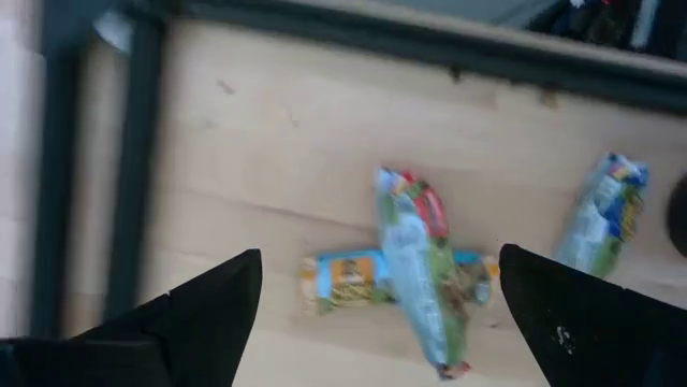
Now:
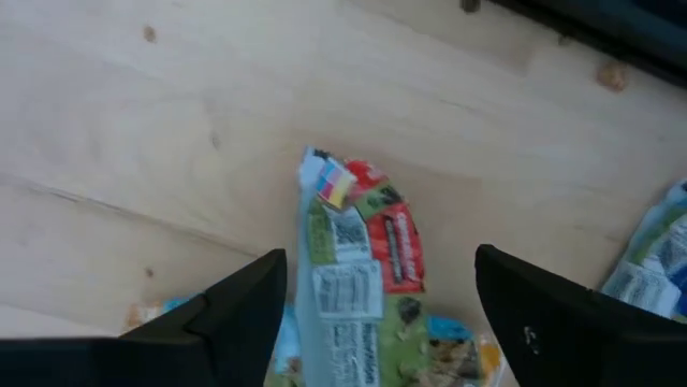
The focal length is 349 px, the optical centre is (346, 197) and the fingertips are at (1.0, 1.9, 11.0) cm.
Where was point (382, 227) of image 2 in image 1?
[422, 202]
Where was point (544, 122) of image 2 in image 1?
[511, 132]
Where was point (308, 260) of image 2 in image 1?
[385, 225]
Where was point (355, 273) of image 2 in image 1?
[411, 228]
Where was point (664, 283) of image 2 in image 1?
[597, 217]
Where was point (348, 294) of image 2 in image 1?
[409, 238]
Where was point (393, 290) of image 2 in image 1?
[432, 234]
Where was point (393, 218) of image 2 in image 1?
[427, 197]
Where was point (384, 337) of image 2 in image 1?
[430, 257]
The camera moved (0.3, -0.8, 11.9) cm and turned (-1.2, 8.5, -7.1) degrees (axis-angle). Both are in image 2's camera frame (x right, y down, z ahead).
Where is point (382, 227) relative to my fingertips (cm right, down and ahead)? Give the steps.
Match in image 1: (422, 202)
Lens distortion: small
Without the rotation = (422, 202) rotated by (1.2, -8.5, 7.1) degrees = (368, 201)
Shift in y = 201 − 227 = -26 px
Pixels from centre = 201 − 197 = 4 px
Depth = (focal length × move down − pixels from centre × move ahead) / shift = (349 × (-0.8) − 4 × 11.9) / (-26) = (-279.2 − 47.6) / (-26) = -326.8 / (-26) = 12.6 cm
Right of the camera = (x − centre x) × depth / focal length = (382 − 346) × 12.6 / 349 = 1.3 cm
Down from the camera = (y − centre y) × depth / focal length = (227 − 197) × 12.6 / 349 = 1.1 cm
Offset = (right, down, depth) − fingertips = (1.3, 1.1, 12.6) − (1.0, 1.9, 11.0) = (0.3, -0.8, 1.6) cm
Between the fingers? no
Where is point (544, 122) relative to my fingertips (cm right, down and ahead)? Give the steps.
Match in image 1: (511, 132)
Lens distortion: small
Without the rotation = (511, 132) rotated by (1.2, -8.5, 7.1) degrees = (459, 145)
Shift in x = 459 − 544 = -85 px
Pixels from centre = 459 − 346 = 113 px
Depth = (focal length × move right − pixels from centre × move ahead) / shift = (349 × 0.3 − 113 × 11.9) / (-85) = (104.7 − 1344.7) / (-85) = -1240 / (-85) = 14.6 cm
Right of the camera = (x − centre x) × depth / focal length = (544 − 346) × 14.6 / 349 = 8.3 cm
Down from the camera = (y − centre y) × depth / focal length = (122 − 197) × 14.6 / 349 = -3.1 cm
Offset = (right, down, depth) − fingertips = (8.3, -3.1, 14.6) − (1.0, 1.9, 11.0) = (7.3, -5.0, 3.6) cm
Between the fingers? no
